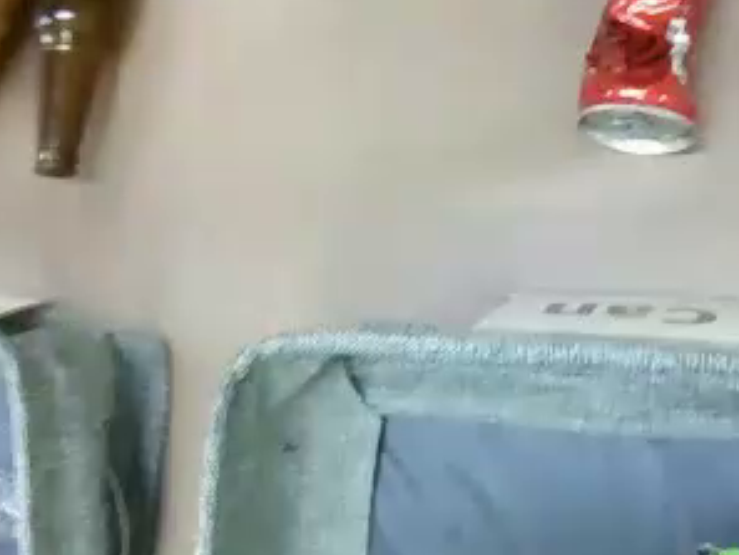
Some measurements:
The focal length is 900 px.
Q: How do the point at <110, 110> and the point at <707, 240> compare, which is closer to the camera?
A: the point at <707, 240>
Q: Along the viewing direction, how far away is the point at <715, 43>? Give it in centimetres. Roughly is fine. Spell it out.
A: thirty-eight centimetres
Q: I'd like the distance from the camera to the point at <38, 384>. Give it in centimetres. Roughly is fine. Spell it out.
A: thirty-eight centimetres
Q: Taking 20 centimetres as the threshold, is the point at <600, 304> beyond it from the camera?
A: yes
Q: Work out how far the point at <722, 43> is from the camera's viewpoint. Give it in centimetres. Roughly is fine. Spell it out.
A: thirty-eight centimetres
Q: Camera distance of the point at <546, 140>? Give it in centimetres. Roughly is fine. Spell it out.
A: forty-one centimetres
